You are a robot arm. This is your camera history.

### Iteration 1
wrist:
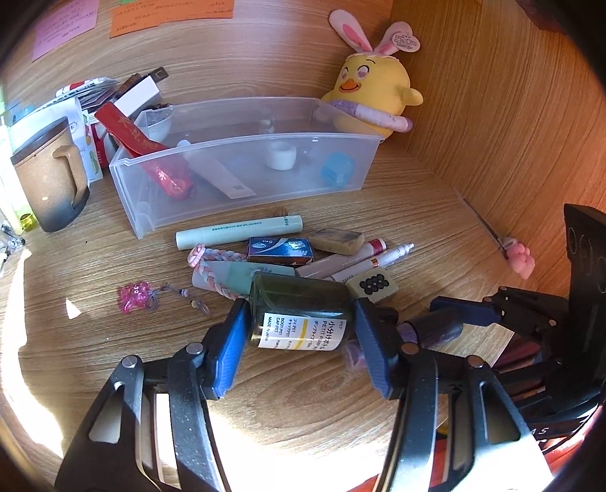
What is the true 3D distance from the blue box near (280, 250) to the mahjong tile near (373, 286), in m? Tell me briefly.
Around 0.073 m.

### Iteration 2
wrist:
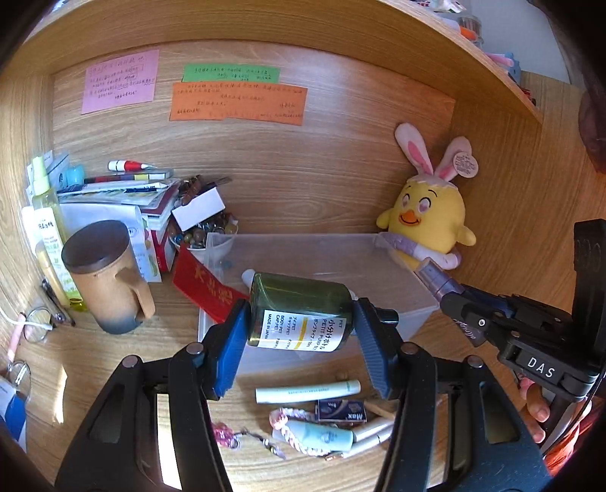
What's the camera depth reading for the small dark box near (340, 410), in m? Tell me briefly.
Roughly 0.180 m from the viewpoint.
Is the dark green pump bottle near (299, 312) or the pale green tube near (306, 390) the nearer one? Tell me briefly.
It's the dark green pump bottle.

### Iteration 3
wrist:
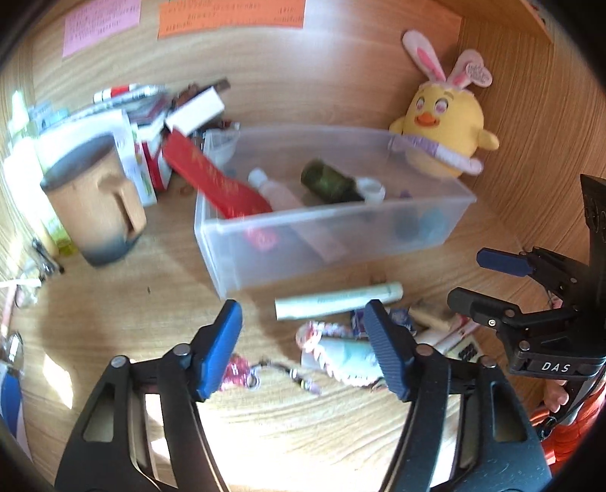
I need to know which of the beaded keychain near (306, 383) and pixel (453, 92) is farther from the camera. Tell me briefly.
It would be pixel (453, 92).

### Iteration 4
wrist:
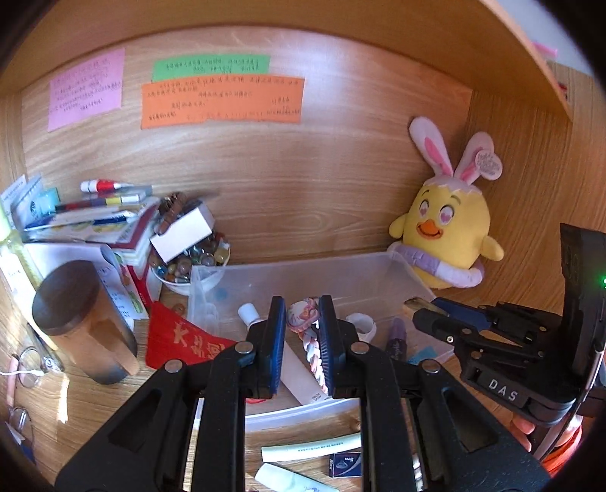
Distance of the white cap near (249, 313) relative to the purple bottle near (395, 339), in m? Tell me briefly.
Roughly 0.171 m in a straight line.
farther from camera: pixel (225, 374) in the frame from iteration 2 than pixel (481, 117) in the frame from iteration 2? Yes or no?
No.
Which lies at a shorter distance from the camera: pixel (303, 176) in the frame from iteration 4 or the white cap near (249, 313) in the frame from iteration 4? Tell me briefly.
That's the white cap near (249, 313) in the frame from iteration 4.
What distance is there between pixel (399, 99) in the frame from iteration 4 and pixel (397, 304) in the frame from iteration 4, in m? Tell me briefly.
It comes to 0.301 m.
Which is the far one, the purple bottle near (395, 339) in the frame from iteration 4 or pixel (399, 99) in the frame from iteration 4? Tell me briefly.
That would be pixel (399, 99) in the frame from iteration 4.
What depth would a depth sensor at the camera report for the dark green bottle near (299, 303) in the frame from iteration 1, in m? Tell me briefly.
0.108 m from the camera.
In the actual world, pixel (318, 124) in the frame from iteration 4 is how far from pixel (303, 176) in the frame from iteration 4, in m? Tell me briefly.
Looks like 0.078 m.
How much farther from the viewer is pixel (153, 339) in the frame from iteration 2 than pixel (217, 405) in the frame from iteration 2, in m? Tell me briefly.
The gap is 0.041 m.
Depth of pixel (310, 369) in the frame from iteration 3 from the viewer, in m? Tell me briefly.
0.145 m from the camera.
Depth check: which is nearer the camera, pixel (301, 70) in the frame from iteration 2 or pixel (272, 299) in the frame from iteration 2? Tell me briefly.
The nearer one is pixel (272, 299) in the frame from iteration 2.
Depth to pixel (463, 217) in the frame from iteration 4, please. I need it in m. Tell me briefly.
0.267 m from the camera.
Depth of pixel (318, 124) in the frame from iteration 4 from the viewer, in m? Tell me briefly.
Looks like 0.280 m.
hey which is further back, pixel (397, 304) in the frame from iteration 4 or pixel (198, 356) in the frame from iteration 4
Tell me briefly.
The farther one is pixel (397, 304) in the frame from iteration 4.
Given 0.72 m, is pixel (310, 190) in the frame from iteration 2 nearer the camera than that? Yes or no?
Yes.
